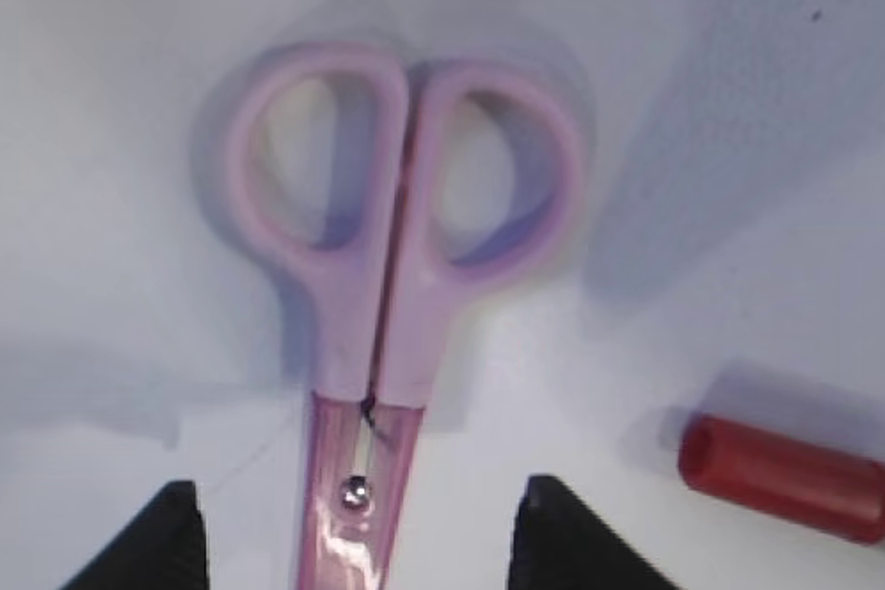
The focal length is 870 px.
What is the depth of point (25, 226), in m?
0.135
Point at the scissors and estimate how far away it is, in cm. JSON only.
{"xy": [386, 290], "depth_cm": 13.5}
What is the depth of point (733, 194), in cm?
13.5
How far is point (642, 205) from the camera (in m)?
0.135
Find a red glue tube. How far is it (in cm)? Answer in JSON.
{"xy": [832, 491], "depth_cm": 14.2}
